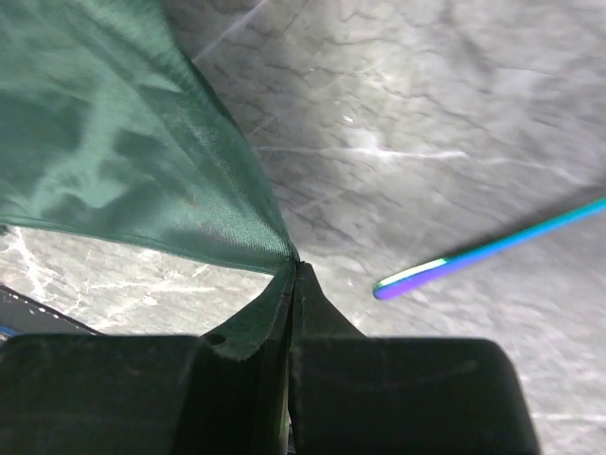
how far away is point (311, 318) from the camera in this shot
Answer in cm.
8.8 cm.
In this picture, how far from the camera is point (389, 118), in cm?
13.9 cm.
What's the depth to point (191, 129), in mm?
153 mm.
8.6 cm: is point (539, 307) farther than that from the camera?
Yes.
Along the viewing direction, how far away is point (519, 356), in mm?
206 mm.
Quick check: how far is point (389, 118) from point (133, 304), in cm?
21.1 cm.
